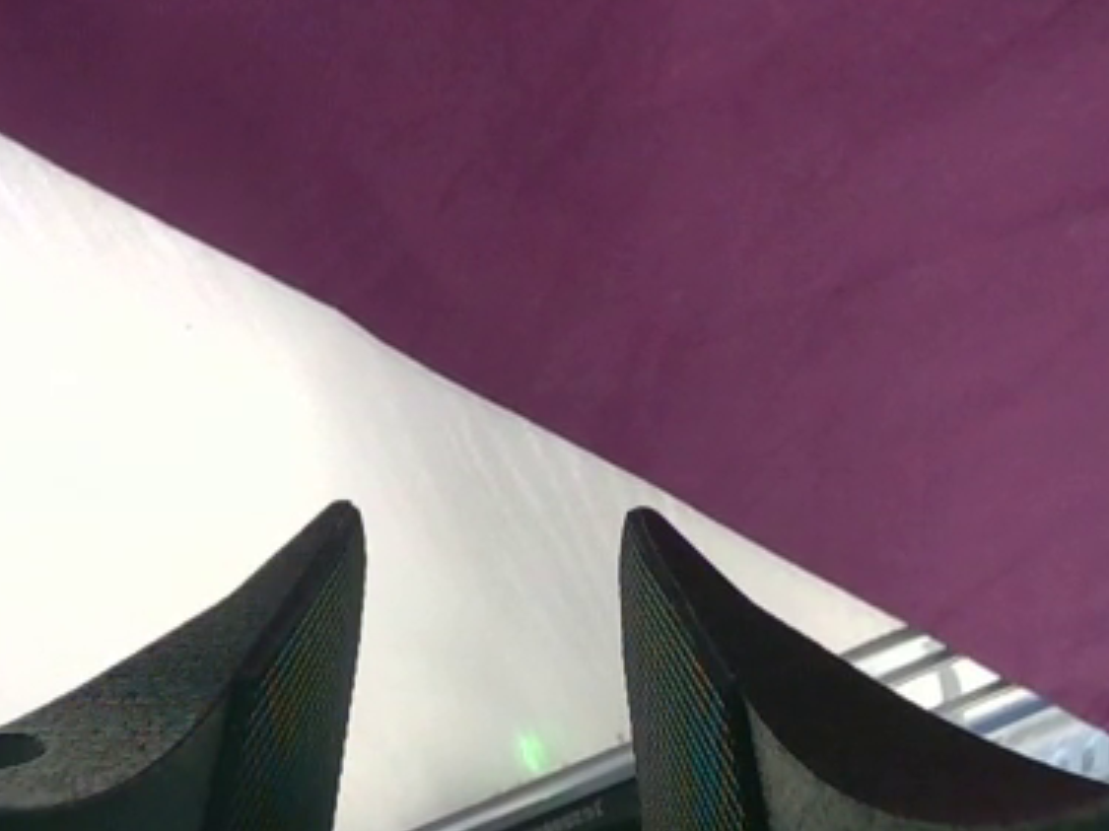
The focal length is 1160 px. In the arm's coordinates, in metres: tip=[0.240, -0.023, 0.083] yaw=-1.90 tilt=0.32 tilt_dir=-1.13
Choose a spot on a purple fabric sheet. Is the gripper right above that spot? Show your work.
Purple fabric sheet: pixel (850, 87)
Going straight down, the gripper lands at: (396, 250)
Error right in the picture ≈ 0.084 m
Error up in the picture ≈ 0.023 m
Picture right, in the arm's axes = (cos(yaw), sin(yaw)) = (cos(-1.90), sin(-1.90)) = (-0.323, -0.946)
Picture up, in the arm's axes = (-sin(yaw), cos(yaw)) = (0.946, -0.323)
Move = error right × picture right + error up × picture up = 0.084 × (-0.323, -0.946) + 0.023 × (0.946, -0.323) = (-0.005, -0.087) m
Goal = tip + move = (0.240, -0.023) + (-0.005, -0.087) = (0.235, -0.110) m
Length of the move = √((-0.005)² + (-0.087)²) = 0.087 m
Lined up (within 0.02 m)? 0.087 ≥ 0.02, so no
